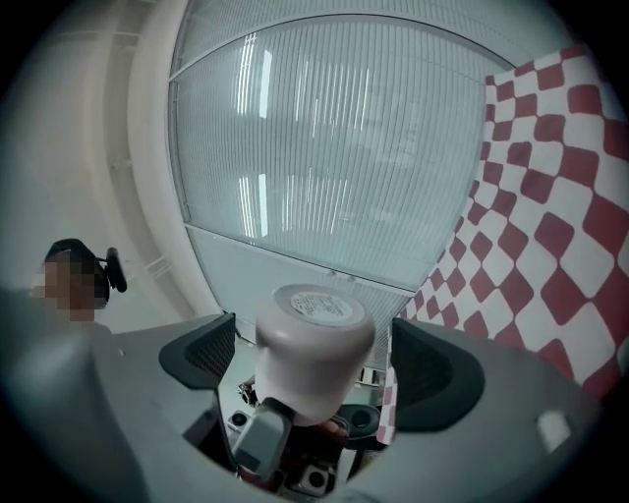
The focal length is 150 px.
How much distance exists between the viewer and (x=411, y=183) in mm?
430

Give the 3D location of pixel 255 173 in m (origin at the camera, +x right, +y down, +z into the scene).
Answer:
(-0.262, -0.338, 0.606)

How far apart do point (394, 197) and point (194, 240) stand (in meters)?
1.401

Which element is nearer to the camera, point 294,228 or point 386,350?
point 294,228

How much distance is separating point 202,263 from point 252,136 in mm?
1179

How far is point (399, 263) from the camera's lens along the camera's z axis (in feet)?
1.949

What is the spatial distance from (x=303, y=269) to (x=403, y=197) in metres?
0.572

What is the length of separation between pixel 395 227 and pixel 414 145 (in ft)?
0.972

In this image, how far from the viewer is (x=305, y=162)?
1.707 feet

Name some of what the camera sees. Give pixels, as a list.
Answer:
- mug (313, 349)

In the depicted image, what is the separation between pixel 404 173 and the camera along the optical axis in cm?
42.5

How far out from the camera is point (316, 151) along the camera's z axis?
487mm

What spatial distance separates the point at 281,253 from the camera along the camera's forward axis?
779 mm

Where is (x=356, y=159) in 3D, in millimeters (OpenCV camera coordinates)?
(148, -305, 457)

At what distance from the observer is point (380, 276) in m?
0.656

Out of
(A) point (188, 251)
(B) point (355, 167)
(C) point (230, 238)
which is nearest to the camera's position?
(B) point (355, 167)

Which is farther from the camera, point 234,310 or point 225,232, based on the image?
point 234,310

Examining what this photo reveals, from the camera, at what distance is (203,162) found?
65.9 centimetres
